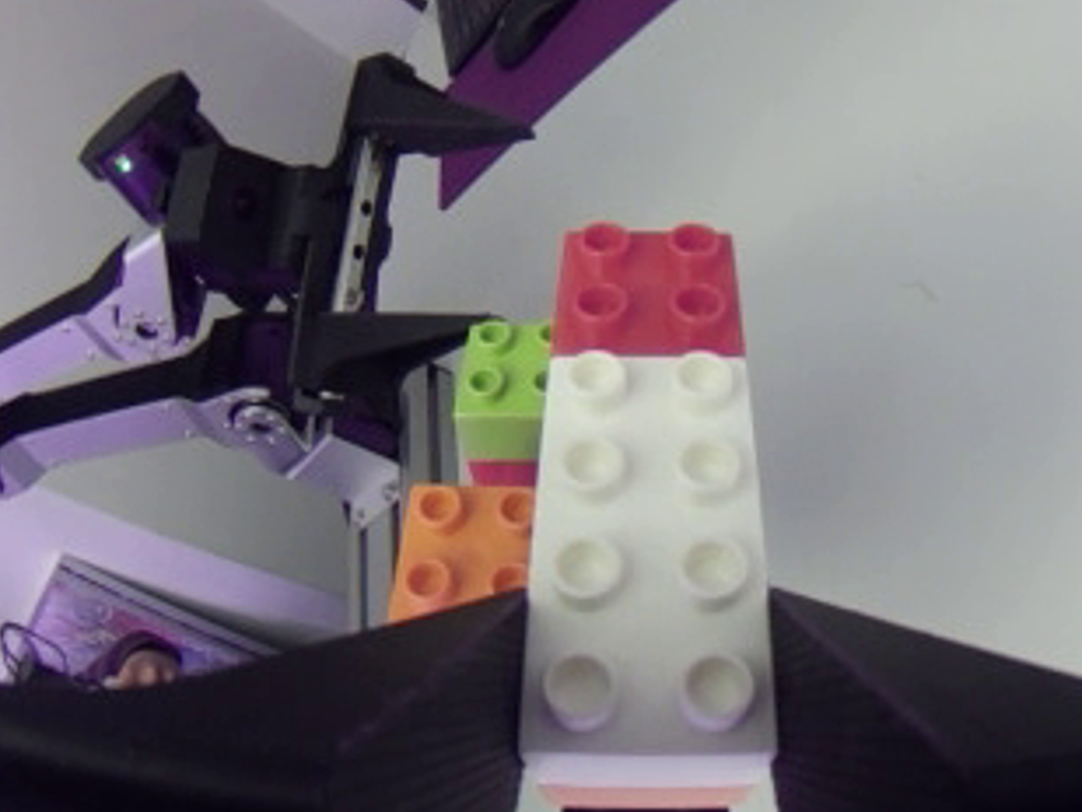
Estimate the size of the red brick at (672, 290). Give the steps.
True span ~ 3.1 cm
Edges: (558, 290), (737, 290)
Span in pixels = 737 - 558 = 179 px
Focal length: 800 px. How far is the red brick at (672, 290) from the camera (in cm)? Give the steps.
Depth = focal length * true span / span in pixels = 800 * 3.1 / 179 = 13.9 cm
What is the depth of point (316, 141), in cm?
219.1
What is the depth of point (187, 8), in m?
1.94
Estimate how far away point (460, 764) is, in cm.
6.8
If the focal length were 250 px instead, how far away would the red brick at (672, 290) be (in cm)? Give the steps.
Depth = focal length * true span / span in pixels = 250 * 3.1 / 179 = 4.3 cm
